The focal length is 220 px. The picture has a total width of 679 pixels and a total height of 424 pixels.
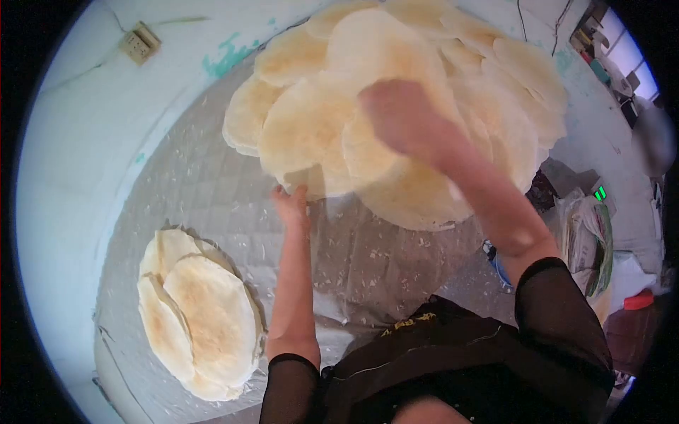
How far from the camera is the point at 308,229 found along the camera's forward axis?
37.6cm

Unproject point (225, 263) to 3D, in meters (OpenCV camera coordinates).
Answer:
(-0.310, 0.129, 0.476)

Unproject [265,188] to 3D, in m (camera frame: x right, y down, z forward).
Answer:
(-0.202, -0.058, 0.504)

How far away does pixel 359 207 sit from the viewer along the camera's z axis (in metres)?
0.470

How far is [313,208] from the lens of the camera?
0.482m

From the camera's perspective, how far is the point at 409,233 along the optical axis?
0.451 meters

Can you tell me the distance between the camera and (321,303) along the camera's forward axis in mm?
444

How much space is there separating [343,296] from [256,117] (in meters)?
0.520

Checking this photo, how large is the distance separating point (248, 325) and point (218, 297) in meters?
0.112

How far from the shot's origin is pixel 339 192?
47.6cm

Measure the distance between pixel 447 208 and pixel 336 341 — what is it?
38.0cm

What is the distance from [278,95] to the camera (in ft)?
1.744

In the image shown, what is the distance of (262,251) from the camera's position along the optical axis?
48.5 cm

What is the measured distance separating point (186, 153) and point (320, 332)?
680 mm

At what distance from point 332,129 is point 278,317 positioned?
16.66 inches

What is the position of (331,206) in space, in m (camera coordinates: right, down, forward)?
(-0.037, -0.014, 0.477)

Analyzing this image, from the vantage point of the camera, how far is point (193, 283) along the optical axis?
1.471 ft

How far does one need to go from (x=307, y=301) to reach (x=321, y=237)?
167 mm
